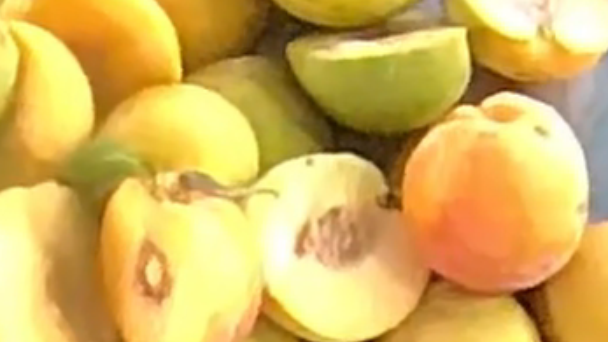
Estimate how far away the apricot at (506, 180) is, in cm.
41.6
